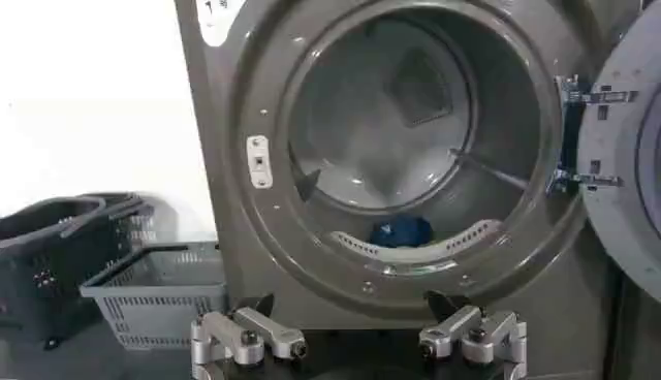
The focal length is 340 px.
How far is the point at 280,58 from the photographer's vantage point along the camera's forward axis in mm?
33

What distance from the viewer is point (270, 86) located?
0.112 ft

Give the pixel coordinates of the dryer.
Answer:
(311, 258)

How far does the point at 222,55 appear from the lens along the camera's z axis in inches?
1.28
